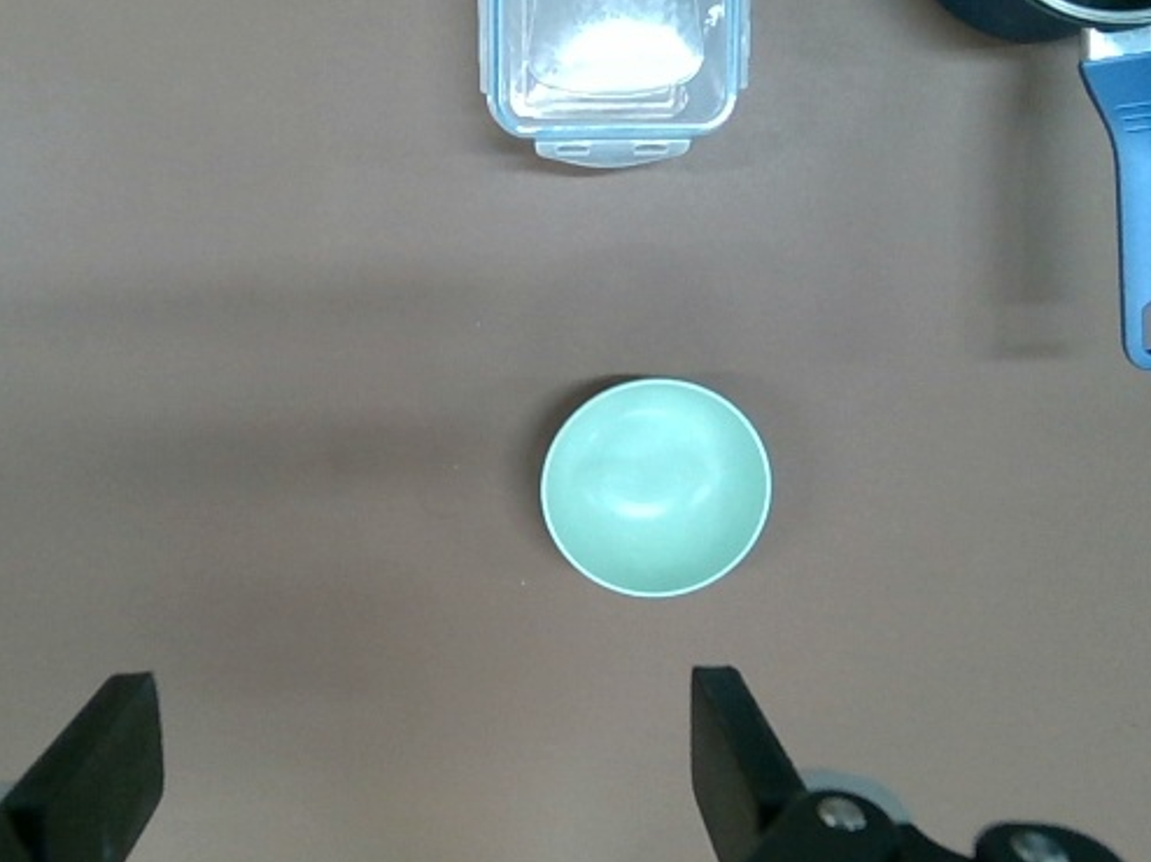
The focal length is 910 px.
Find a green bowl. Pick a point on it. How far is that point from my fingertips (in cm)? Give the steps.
Where the fingertips would meet: pixel (426, 685), depth ≈ 16.4 cm
Green bowl: pixel (658, 469), depth ≈ 57.8 cm
Forward = object depth - fingertip depth = 57.8 - 16.4 = 41.4 cm
Right of the fingertips ≈ 12.1 cm
Down from the fingertips ≈ 1.2 cm
Total distance = sqrt(forward^2 + right^2 + down^2) = sqrt(41.4^2 + 12.1^2 + 1.2^2) = 43.1 cm
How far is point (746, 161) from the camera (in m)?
0.543
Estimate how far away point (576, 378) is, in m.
0.574
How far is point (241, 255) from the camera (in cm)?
56.6
